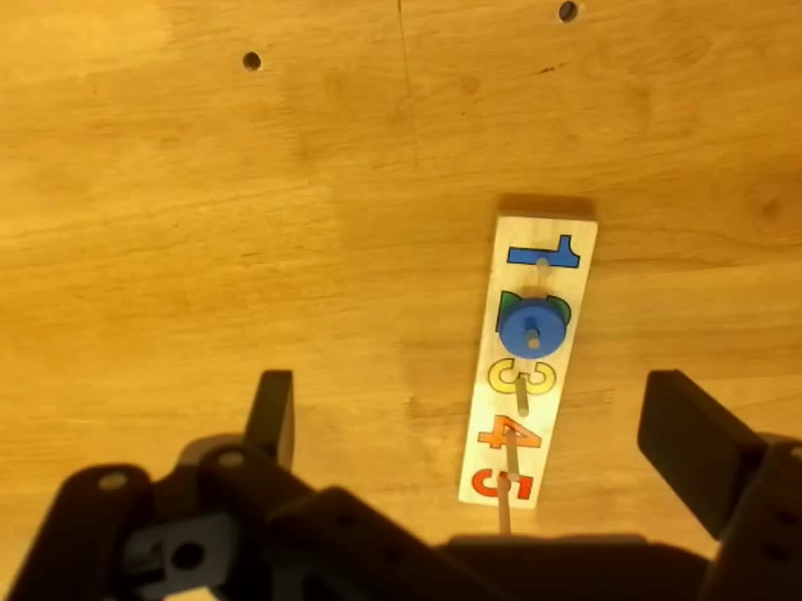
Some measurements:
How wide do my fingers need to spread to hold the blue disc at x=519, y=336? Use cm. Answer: 3.6
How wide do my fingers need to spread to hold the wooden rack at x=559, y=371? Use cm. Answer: 5.5
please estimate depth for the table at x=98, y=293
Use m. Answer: 0.433
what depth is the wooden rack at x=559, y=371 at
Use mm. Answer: 405
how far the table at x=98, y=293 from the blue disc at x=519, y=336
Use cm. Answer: 27.4
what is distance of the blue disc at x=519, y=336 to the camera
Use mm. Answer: 386
